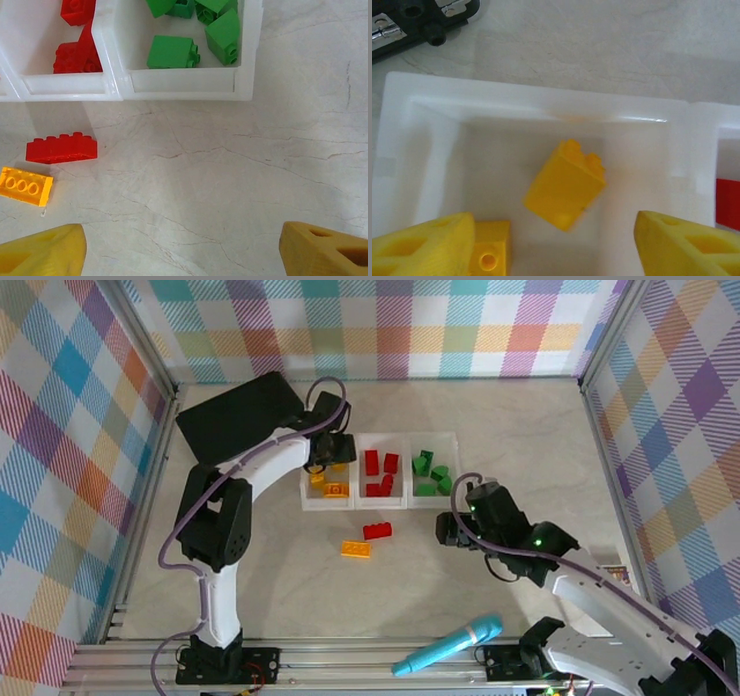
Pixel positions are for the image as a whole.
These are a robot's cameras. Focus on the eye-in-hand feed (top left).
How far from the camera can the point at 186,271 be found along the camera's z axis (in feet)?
0.724

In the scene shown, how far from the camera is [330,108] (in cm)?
22.4

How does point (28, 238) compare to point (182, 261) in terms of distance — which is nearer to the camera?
point (28, 238)

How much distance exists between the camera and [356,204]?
7.99 inches

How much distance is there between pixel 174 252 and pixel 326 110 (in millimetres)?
187

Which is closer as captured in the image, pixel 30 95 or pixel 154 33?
pixel 30 95

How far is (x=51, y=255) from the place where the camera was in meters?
0.069

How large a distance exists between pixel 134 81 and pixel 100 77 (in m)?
0.034

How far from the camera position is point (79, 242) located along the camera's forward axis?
0.087 metres

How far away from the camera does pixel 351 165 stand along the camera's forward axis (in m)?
0.210

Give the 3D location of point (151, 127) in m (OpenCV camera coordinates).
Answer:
(-0.034, -0.011, 0.259)

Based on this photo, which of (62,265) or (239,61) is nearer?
(62,265)

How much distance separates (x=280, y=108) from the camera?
0.234m

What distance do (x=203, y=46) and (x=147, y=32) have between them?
6.3cm

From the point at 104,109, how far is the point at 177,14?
0.129 metres

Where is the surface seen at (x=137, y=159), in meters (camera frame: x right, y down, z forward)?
(-0.048, 0.022, 0.255)

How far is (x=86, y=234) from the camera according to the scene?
0.250 m
